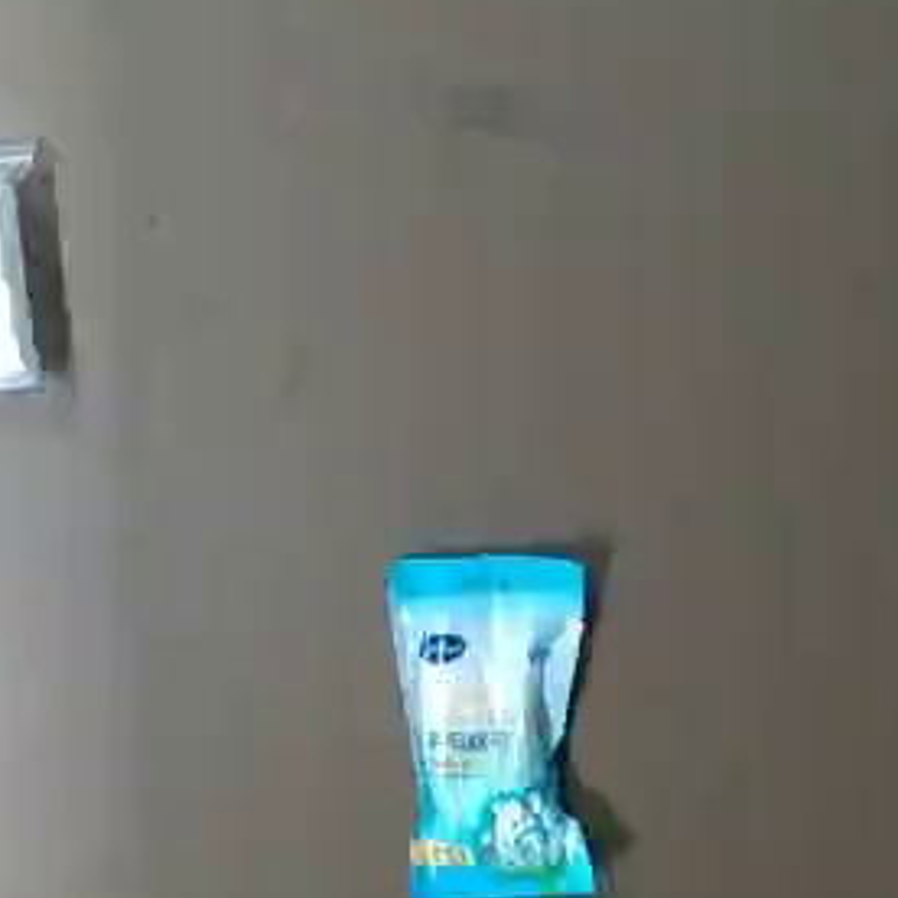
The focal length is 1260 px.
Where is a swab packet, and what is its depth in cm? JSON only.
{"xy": [489, 626], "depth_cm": 60.6}
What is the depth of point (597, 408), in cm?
59.5
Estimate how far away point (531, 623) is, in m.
0.60
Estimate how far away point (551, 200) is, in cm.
57.8
